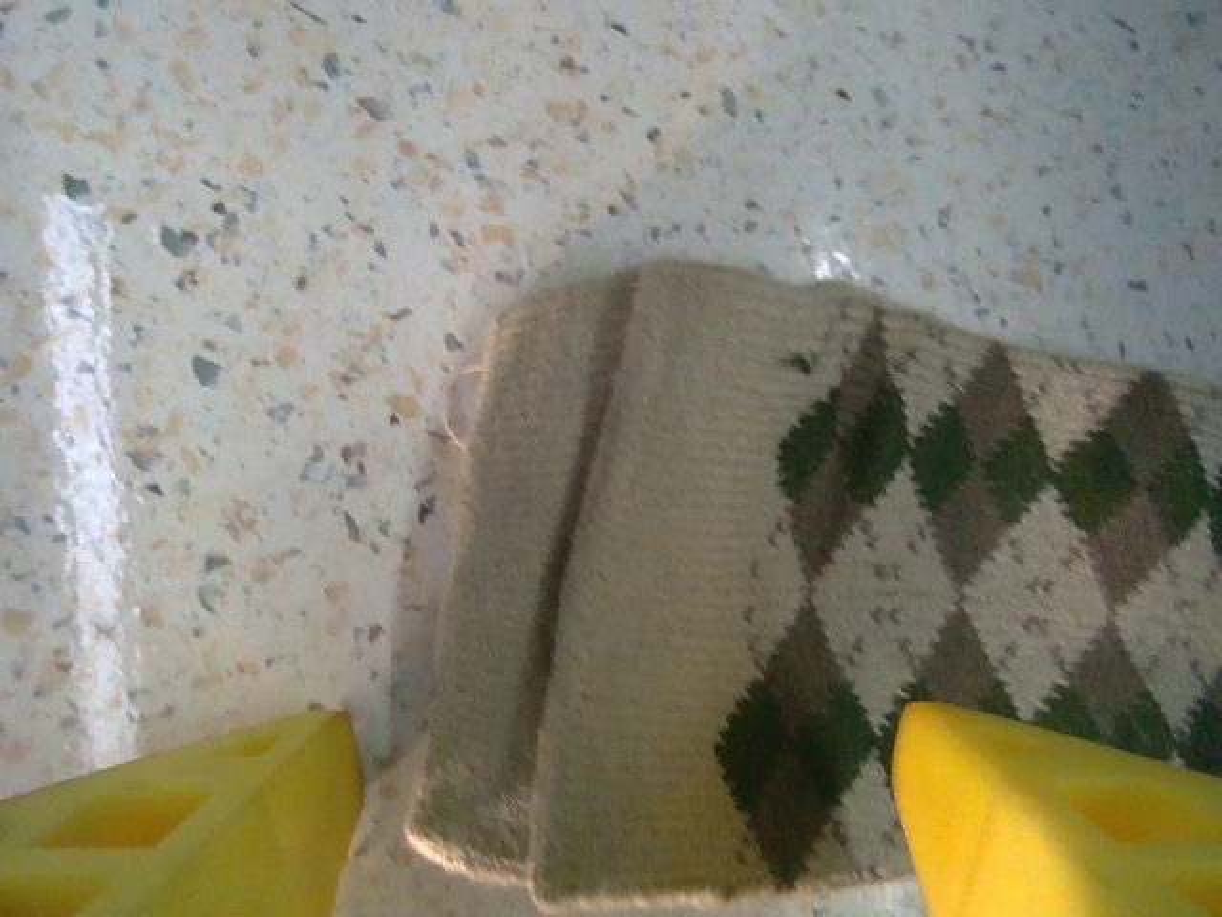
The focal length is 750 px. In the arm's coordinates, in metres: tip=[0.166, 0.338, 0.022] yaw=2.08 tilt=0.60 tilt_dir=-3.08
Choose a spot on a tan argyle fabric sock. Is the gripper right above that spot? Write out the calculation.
Tan argyle fabric sock: at (764, 574)
Going straight down, the gripper lands at: (625, 744)
Offset right in the picture ≈ 0.019 m
Offset up in the picture ≈ 0.020 m
Picture right, in the arm's axes = (cos(yaw), sin(yaw)) = (cos(2.08), sin(2.08)) = (-0.487, 0.873)
Picture up, in the arm's axes = (-sin(yaw), cos(yaw)) = (-0.873, -0.487)
Move = offset right × picture right + offset up × picture up = 0.019 × (-0.487, 0.873) + 0.020 × (-0.873, -0.487) = (-0.027, 0.007) m
Target = tip + move = (0.166, 0.338) + (-0.027, 0.007) = (0.139, 0.345) m
Length of the move = √((-0.027)² + 0.007²) = 0.028 m
Lined up (within 0.02 m)? 0.028 ≥ 0.02, so no
